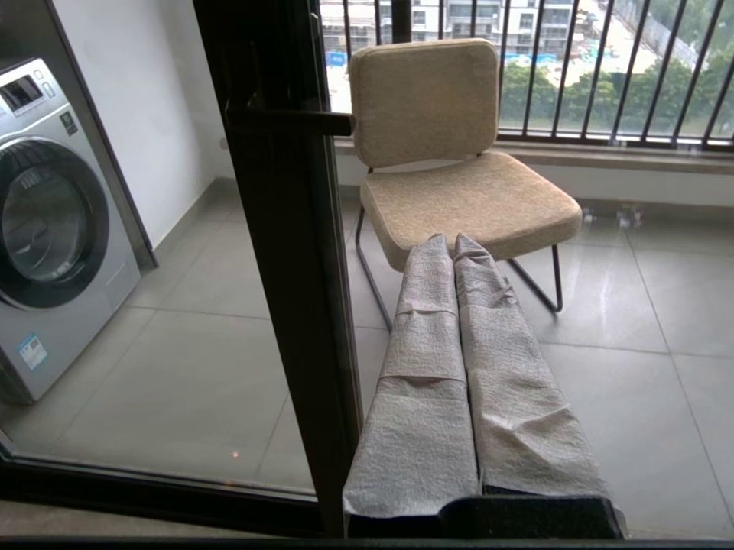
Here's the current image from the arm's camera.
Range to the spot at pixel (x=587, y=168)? 6.6 ft
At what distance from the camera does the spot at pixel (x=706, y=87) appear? 6.1 ft
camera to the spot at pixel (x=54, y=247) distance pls 4.8 ft
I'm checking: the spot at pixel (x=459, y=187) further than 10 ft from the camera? no
